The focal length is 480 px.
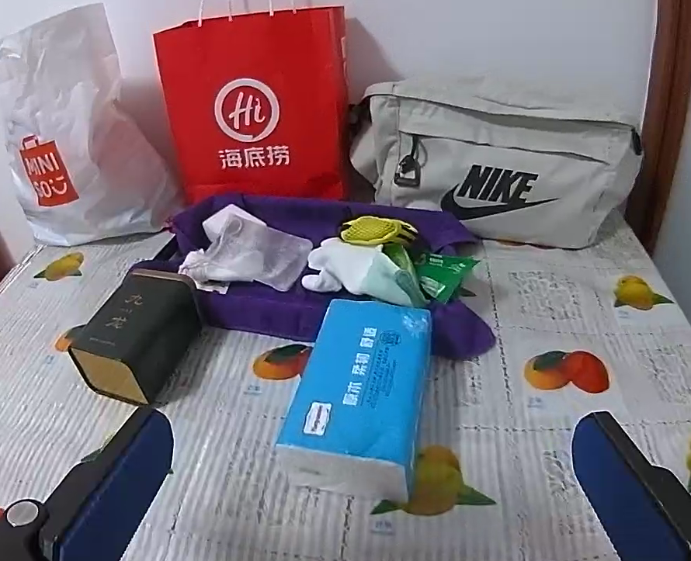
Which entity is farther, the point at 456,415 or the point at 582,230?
the point at 582,230

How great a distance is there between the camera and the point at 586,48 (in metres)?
0.593

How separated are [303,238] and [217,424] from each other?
0.259 m

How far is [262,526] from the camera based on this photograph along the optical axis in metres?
0.304

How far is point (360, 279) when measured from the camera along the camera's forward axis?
458 mm

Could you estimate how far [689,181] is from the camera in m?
0.590

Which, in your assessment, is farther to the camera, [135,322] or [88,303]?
[88,303]

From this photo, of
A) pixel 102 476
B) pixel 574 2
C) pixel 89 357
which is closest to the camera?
pixel 102 476

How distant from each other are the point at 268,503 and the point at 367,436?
9.6 centimetres

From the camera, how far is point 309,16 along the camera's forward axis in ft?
1.647

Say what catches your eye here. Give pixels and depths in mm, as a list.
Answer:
- blue tissue pack (356, 404): 321 mm
- green packet (445, 272): 458 mm
- translucent pouch (258, 249): 544 mm
- dark tea tin (137, 338): 383 mm
- purple cloth (278, 303): 448 mm

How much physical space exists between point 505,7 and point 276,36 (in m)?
0.333

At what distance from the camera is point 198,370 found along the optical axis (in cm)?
43.4

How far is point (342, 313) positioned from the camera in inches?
15.83

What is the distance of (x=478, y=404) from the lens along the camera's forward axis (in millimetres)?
382

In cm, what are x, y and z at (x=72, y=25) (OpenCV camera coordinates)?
(-33.3, -30.2, 44.6)

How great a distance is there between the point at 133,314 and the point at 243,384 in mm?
119

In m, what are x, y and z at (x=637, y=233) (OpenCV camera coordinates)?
(0.514, -0.083, 0.729)
